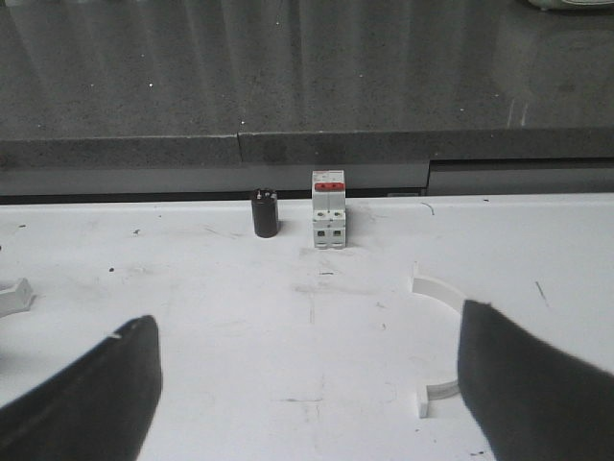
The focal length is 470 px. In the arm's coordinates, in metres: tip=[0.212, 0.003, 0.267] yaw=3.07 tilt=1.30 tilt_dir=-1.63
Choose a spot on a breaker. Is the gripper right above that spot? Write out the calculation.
Breaker: pixel (327, 184)
Spot straight below the gripper: below the picture
Offset right in the picture ≈ 0.010 m
Offset up in the picture ≈ 0.348 m
Picture right, in the arm's axes = (cos(yaw), sin(yaw)) = (cos(3.07), sin(3.07)) = (-0.997, 0.072)
Picture up, in the arm's axes = (-sin(yaw), cos(yaw)) = (-0.072, -0.997)
Move = offset right × picture right + offset up × picture up = 0.010 × (-0.997, 0.072) + 0.348 × (-0.072, -0.997) = (-0.035, -0.346) m
New position = tip + move = (0.212, 0.003) + (-0.035, -0.346) = (0.177, -0.343) m
Length of the move = √((-0.035)² + (-0.346)²) = 0.348 m
Lined up (within 0.02 m)? 0.348 ≥ 0.02, so no
